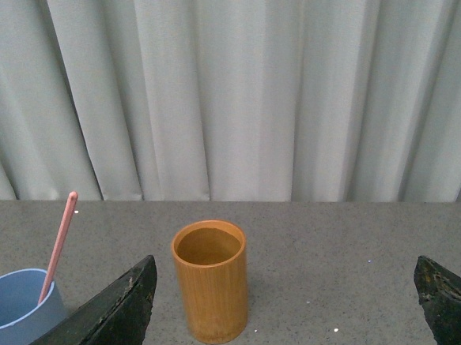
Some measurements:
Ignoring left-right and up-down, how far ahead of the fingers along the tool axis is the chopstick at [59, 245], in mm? 145 mm
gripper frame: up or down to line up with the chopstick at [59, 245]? down
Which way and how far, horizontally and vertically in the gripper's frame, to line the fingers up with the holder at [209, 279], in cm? left by 5.3 cm and down by 17.0 cm
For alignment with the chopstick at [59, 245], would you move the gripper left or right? left
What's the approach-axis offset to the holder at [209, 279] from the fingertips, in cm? 16.0 cm
